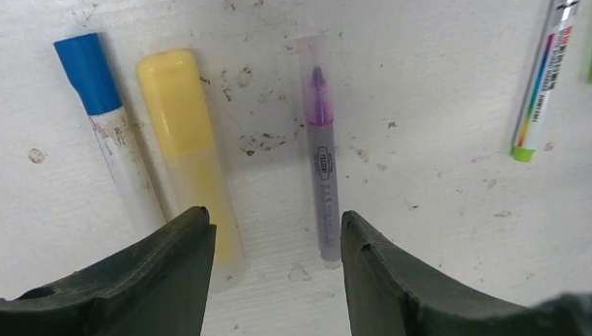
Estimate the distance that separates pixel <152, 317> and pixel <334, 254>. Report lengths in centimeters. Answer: 15.4
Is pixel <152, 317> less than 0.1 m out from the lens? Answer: yes
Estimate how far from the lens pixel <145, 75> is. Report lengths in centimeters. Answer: 16.7
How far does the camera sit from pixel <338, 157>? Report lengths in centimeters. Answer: 21.1
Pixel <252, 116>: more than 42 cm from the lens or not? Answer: no
